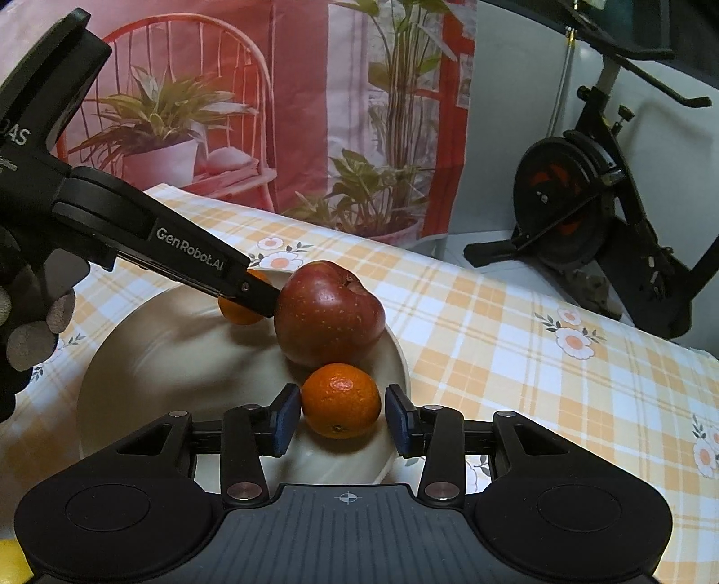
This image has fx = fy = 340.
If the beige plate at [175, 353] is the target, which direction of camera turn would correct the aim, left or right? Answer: left
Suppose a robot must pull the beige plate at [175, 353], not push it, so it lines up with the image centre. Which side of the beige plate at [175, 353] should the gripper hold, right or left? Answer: right
